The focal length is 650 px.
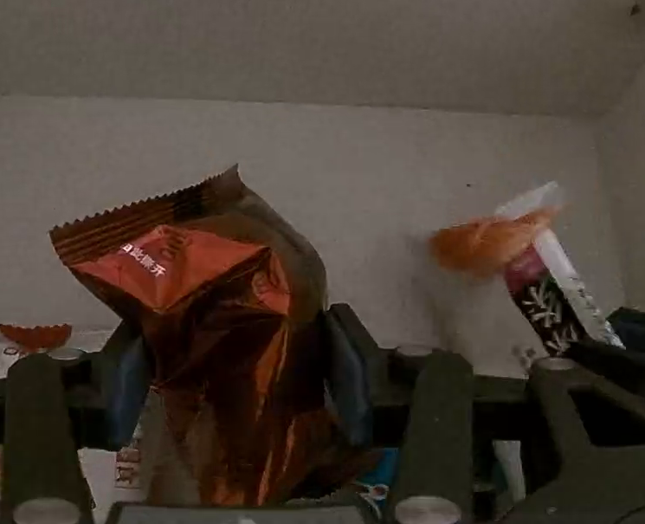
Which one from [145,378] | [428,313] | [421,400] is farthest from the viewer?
[428,313]

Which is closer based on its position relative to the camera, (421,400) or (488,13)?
(421,400)

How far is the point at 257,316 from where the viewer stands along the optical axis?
133 mm

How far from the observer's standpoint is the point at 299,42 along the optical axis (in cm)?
21.2

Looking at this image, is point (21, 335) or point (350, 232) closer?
point (21, 335)

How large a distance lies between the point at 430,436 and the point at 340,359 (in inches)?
1.89

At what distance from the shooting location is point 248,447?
0.13 m

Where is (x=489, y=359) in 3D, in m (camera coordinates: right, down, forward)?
(0.057, 0.034, 0.216)

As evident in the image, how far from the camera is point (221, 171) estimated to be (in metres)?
0.23

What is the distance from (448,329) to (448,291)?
0.01 m

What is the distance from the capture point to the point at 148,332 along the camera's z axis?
0.13m

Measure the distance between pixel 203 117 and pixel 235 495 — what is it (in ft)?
0.49

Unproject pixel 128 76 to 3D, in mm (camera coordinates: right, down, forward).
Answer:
(-70, -67, 221)

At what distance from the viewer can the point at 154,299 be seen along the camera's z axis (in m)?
0.13

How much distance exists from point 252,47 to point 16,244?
4.27 inches

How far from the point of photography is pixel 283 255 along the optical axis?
0.455 feet

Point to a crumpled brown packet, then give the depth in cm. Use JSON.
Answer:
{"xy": [220, 285], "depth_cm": 13.1}

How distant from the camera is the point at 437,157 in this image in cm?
24.8
